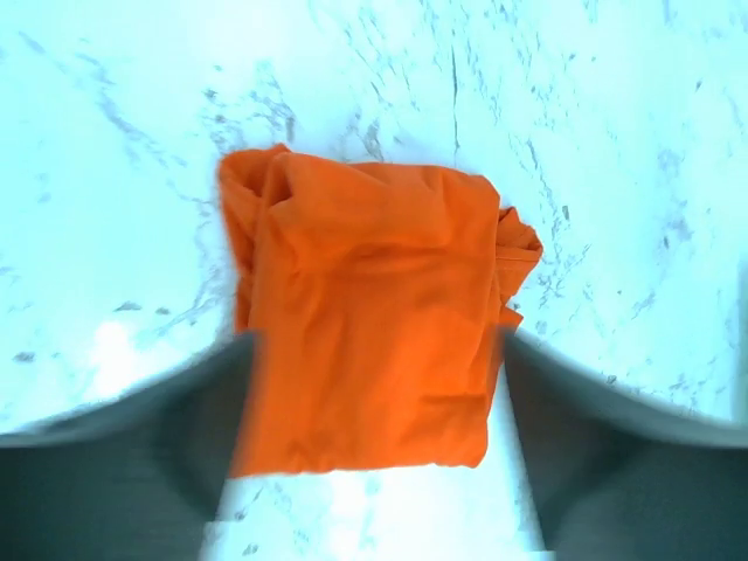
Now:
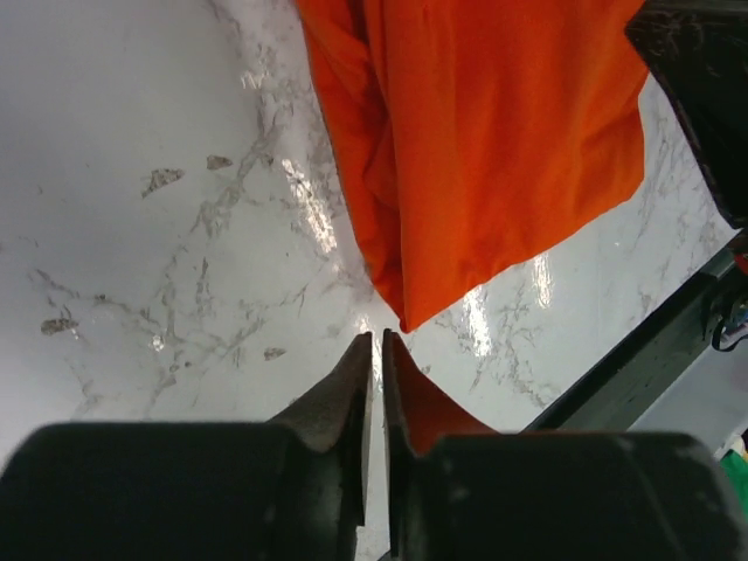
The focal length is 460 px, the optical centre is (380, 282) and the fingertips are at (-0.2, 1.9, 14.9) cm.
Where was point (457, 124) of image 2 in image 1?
[307, 338]
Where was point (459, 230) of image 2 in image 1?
[297, 415]
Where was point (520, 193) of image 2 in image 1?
[350, 406]
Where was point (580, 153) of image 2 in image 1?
[416, 403]
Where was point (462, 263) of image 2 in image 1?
[294, 443]
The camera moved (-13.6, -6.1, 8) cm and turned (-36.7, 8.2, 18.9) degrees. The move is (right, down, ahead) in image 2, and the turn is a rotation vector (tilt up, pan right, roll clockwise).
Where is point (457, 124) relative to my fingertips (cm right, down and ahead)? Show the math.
Match in image 1: (307, 338)
Lens distortion: small
Corrected for the turn = (307, 338) rotated by (36.7, -8.2, -18.9) degrees = (194, 61)
Parallax in x = 194 - 457 = -263 px
Pixels from centre = 194 - 380 = -186 px
Depth = (focal length × move right - pixels from centre × move ahead) / parallax = (460 × (-13.6) - (-186) × 8) / (-263) = (-6256 - (-1488)) / (-263) = -4768 / (-263) = 18.1 cm
Right of the camera = (x - centre x) × depth / focal length = (457 - 380) × 18.1 / 460 = 3.0 cm
Down from the camera = (y - centre y) × depth / focal length = (124 - 282) × 18.1 / 460 = -6.2 cm
From the fingertips = (right, down, depth) - fingertips = (3.0, -6.2, 18.1) - (-0.2, 1.9, 14.9) = (3.2, -8.1, 3.2) cm
If I closed now, would that point be between the fingertips? no
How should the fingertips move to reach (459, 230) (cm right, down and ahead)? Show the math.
Match in image 1: (297, 415)
Lens distortion: small
Corrected for the turn = (297, 415) rotated by (36.7, -8.2, -18.9) degrees = (224, 147)
Parallax in x = 224 - 459 = -235 px
Pixels from centre = 224 - 380 = -156 px
Depth = (focal length × move right - pixels from centre × move ahead) / parallax = (460 × (-13.6) - (-156) × 8) / (-235) = (-6256 - (-1248)) / (-235) = -5008 / (-235) = 21.3 cm
Right of the camera = (x - centre x) × depth / focal length = (459 - 380) × 21.3 / 460 = 3.7 cm
Down from the camera = (y - centre y) × depth / focal length = (230 - 282) × 21.3 / 460 = -2.4 cm
From the fingertips = (right, down, depth) - fingertips = (3.7, -2.4, 21.3) - (-0.2, 1.9, 14.9) = (3.9, -4.3, 6.4) cm
If I closed now, would that point be between the fingertips? no
